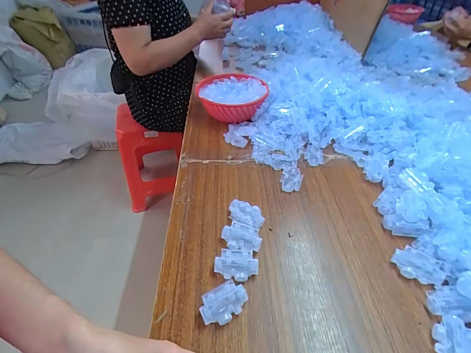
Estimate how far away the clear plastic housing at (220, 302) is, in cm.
38.2
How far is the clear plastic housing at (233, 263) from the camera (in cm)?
42.4
